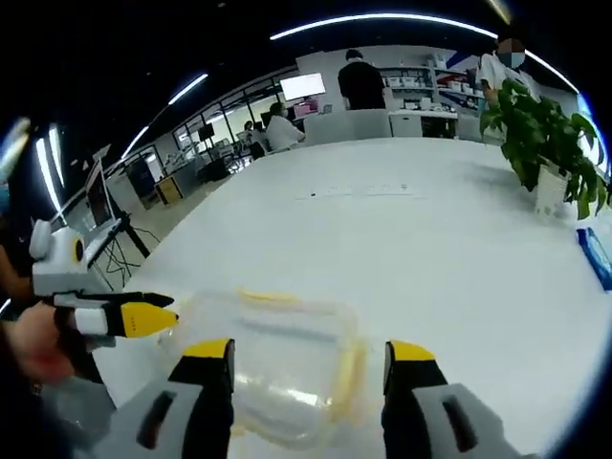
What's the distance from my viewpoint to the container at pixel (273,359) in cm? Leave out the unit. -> 19.1
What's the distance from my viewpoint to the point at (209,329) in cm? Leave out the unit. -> 23.9
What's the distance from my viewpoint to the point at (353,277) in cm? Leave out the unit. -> 25.3
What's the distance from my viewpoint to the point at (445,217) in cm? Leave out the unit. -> 29.1
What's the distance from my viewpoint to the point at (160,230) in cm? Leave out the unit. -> 296.4
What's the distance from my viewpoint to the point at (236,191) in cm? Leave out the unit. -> 68.0
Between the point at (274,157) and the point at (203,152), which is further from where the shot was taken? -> point at (203,152)
